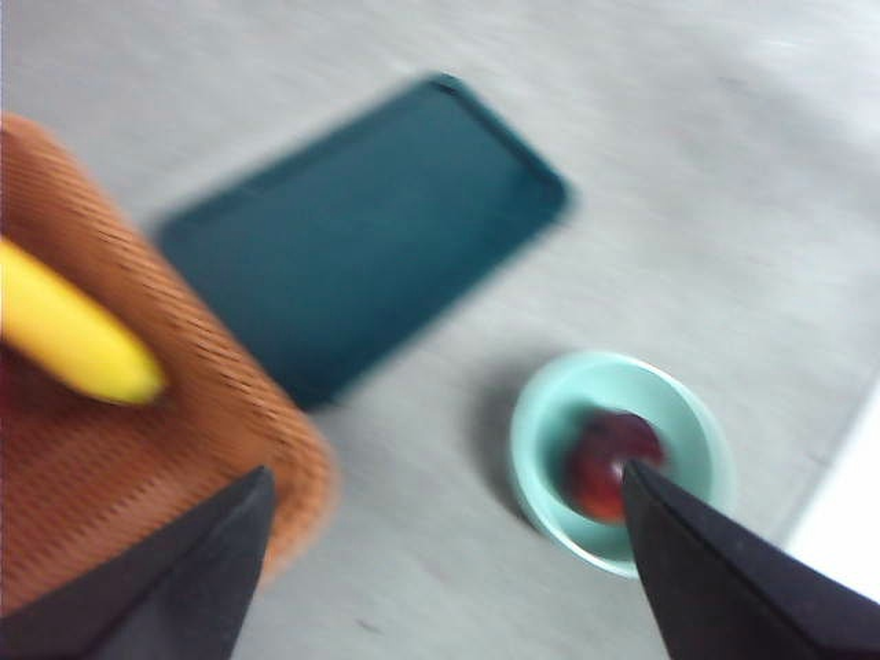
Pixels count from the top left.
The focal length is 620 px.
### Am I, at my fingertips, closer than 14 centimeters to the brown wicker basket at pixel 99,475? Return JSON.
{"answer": false}

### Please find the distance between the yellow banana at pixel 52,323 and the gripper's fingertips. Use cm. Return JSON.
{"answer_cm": 26.8}

